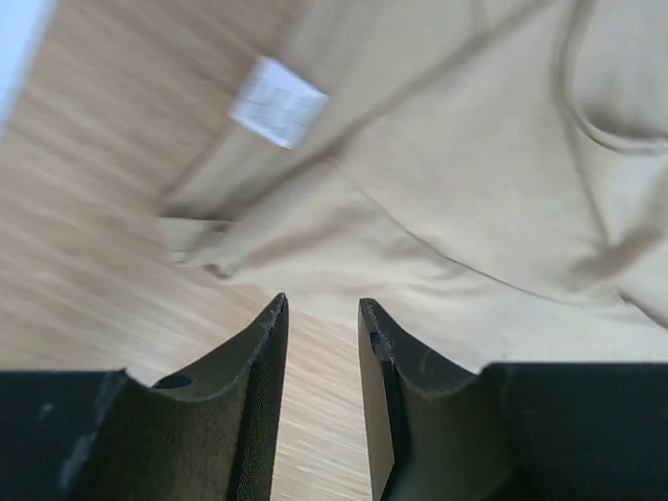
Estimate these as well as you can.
How much does the wrist need to advance for the fingertips to be even with the white care label at x=277, y=104?
9.2 cm.
Sideways move to line up with the white care label at x=277, y=104, please.
2.3 cm to the left.
